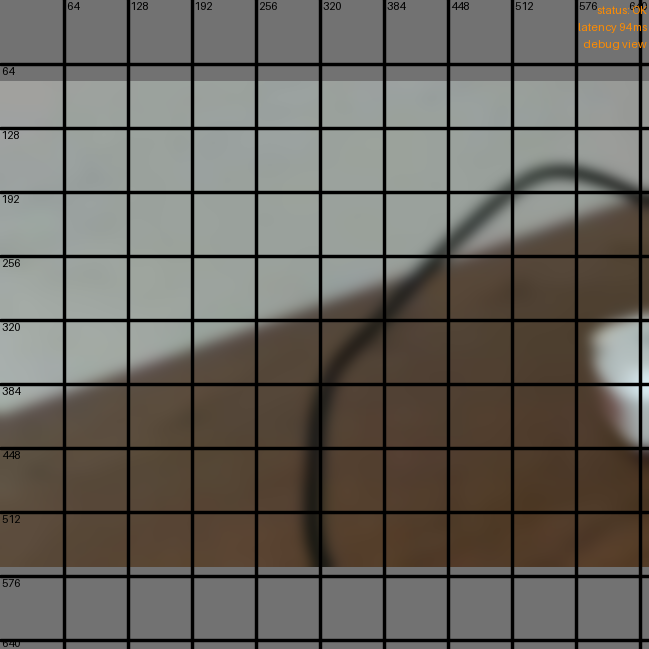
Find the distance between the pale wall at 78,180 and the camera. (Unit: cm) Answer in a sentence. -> From where the picture was taken, the pale wall at 78,180 is about 58.8 cm away.
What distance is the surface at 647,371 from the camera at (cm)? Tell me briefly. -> The camera depth at the surface at 647,371 is 31.7 cm.
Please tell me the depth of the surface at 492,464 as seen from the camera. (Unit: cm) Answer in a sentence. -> Judging by eye, the surface at 492,464 is 39.4 cm from the camera.
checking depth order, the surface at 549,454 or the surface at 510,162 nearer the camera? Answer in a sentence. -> In the comparison between the surface at 549,454 and the surface at 510,162, the closer to the camera is the surface at 549,454.
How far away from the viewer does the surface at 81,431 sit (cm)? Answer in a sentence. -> Relative to the camera, the surface at 81,431 sits at a depth of 58.6 cm.
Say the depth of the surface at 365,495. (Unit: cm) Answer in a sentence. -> Looking through the camera, the surface at 365,495 is about 40.7 cm away.
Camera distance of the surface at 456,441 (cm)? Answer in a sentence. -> The camera sees the surface at 456,441 at a depth of 42.0 cm.
